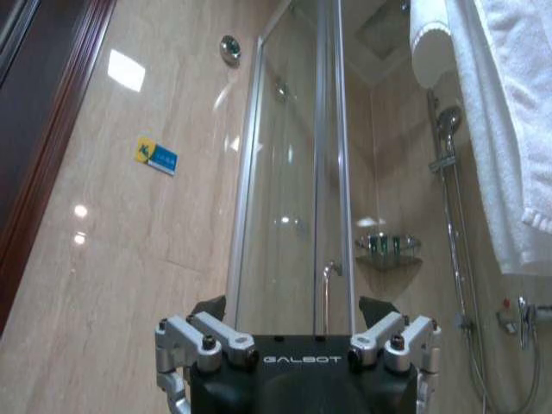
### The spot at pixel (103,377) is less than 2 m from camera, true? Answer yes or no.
Yes

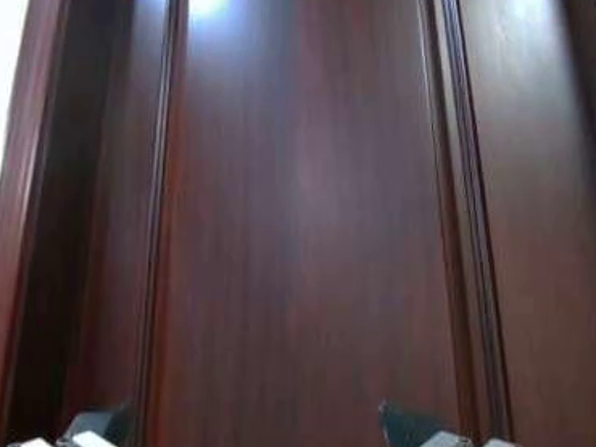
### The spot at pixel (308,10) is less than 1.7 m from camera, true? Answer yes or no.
Yes

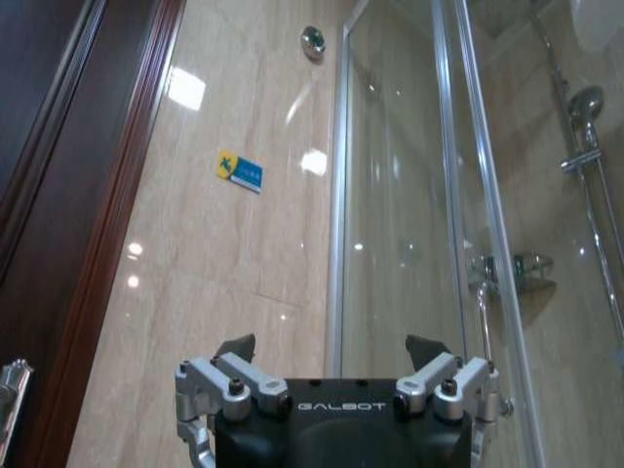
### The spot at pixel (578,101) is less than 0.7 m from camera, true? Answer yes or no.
No

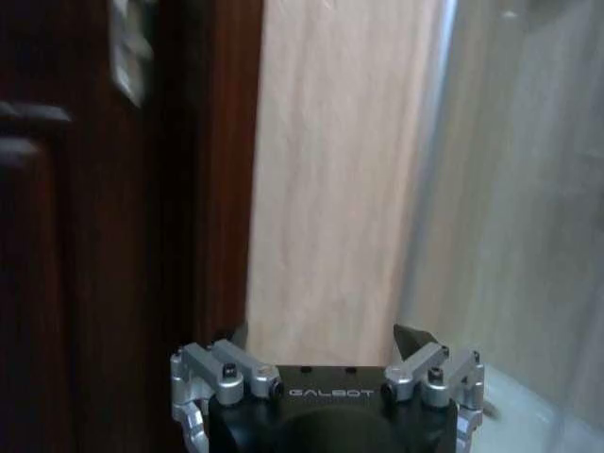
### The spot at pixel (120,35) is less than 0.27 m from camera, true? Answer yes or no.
No

